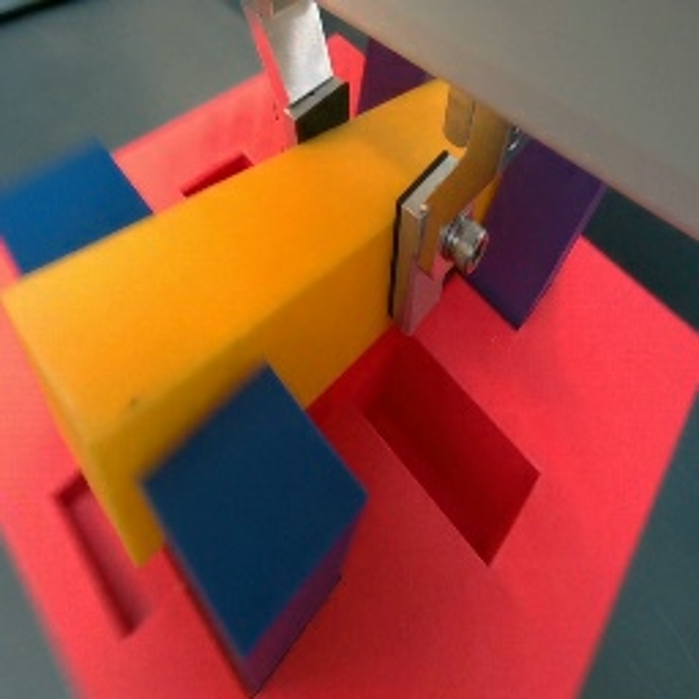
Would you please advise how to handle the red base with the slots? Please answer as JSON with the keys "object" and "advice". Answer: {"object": "red slotted base", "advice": "Keep it steady on the surface and avoid knocking the pieces standing on it."}
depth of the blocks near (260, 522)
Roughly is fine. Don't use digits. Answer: eight centimetres
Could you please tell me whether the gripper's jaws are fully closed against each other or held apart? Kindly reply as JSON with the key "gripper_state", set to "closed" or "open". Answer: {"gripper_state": "open"}
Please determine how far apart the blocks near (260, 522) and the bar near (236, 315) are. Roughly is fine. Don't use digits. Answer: three centimetres
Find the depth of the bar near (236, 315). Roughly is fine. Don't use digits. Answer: eight centimetres
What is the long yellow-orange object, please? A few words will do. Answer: A rectangular block
